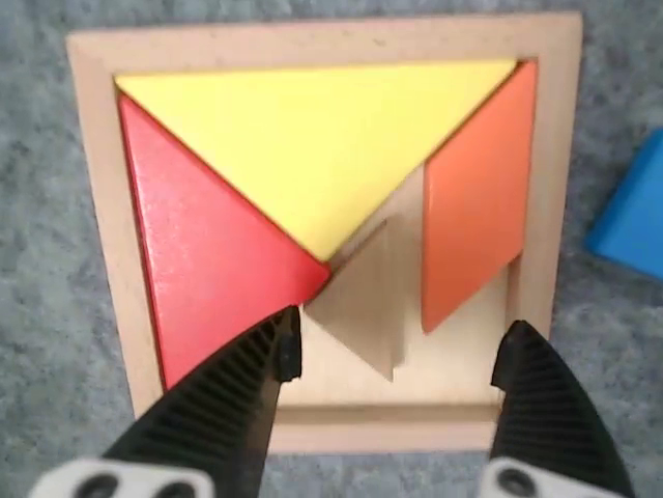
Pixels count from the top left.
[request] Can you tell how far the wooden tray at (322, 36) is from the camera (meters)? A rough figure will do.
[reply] ~0.11 m
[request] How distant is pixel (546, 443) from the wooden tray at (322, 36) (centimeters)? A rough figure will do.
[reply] ~10 cm
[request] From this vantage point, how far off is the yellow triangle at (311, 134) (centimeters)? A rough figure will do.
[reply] ~12 cm
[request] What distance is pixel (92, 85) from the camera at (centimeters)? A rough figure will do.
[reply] ~12 cm
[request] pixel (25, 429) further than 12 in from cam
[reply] no
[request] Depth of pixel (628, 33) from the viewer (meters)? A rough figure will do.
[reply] ~0.12 m
